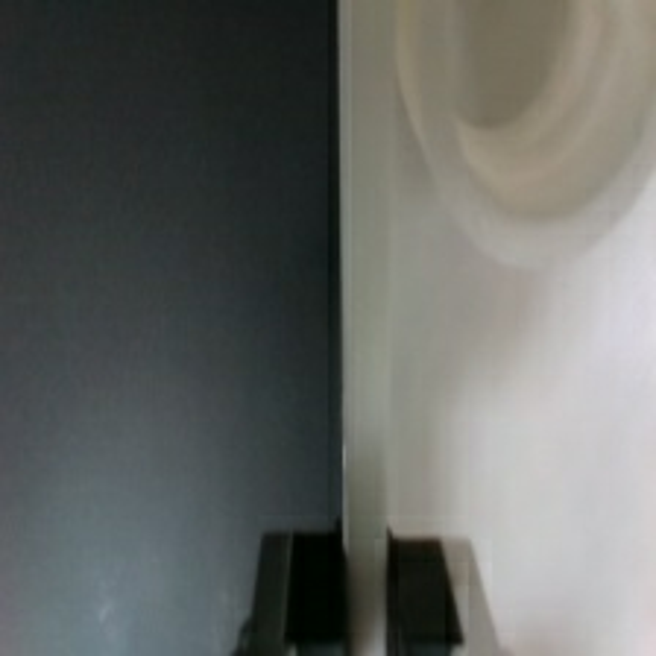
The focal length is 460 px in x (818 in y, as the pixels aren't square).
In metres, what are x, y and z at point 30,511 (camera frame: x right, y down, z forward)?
(-0.073, 0.026, 0.112)

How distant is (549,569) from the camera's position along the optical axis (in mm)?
94

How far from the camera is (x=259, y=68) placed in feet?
0.287

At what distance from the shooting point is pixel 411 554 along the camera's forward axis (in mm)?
73

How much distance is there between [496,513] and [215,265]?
0.064 m

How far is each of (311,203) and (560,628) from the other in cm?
7.2

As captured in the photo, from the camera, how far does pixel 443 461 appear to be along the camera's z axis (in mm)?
91

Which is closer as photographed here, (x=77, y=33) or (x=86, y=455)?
(x=77, y=33)

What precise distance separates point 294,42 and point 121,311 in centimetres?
5.0

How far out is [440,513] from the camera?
3.65 inches

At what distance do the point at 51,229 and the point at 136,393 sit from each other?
25mm

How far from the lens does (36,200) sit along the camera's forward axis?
0.094 metres

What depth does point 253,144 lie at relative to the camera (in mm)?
91

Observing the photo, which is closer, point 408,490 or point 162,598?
point 408,490

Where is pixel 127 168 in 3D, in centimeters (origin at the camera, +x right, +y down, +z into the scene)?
(-4.1, -1.7, 9.2)

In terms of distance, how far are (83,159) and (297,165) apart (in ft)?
0.140

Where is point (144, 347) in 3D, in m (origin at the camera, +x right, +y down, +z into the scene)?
(-0.041, 0.003, 0.101)

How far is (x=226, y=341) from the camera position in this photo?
0.329ft

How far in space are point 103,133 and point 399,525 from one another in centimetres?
7.3

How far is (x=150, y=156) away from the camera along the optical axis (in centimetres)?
9.2

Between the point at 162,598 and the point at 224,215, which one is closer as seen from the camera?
the point at 224,215
